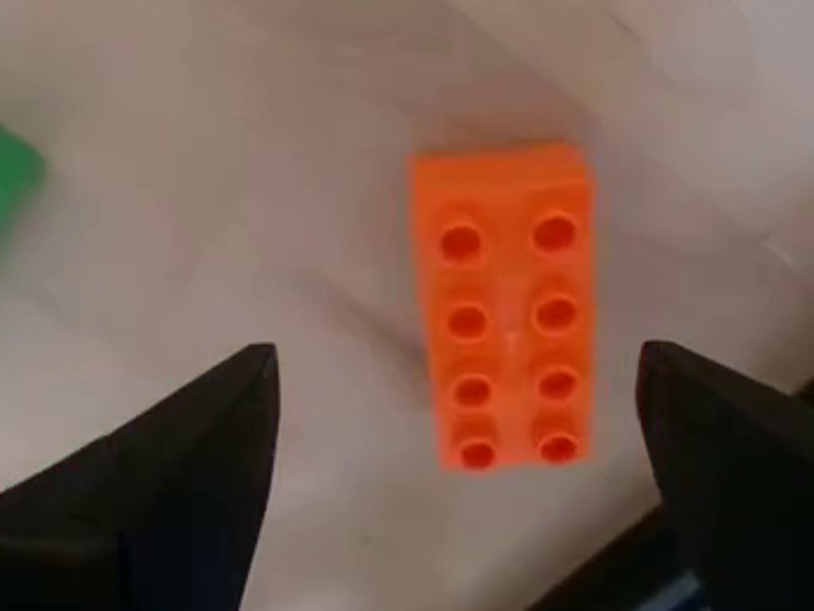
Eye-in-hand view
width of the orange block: 3.2 cm.
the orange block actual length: 6.5 cm.
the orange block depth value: 14.1 cm.
